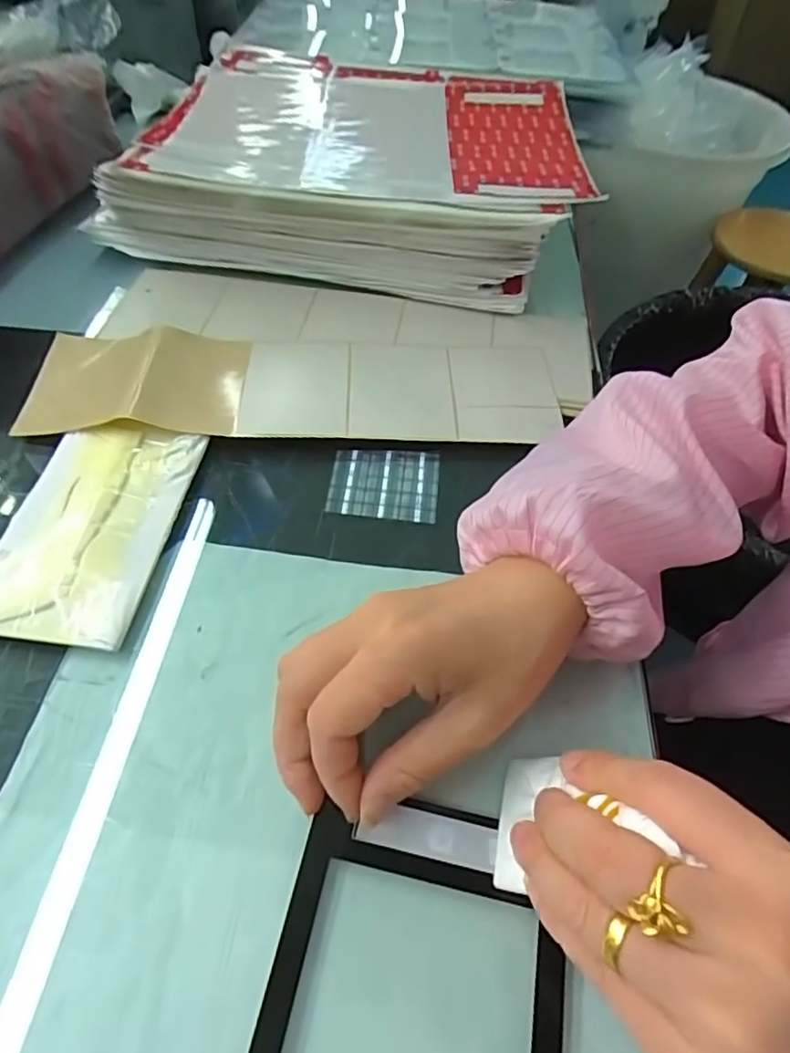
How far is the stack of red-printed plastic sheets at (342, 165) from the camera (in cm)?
49.3
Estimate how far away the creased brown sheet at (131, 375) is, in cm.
38.0
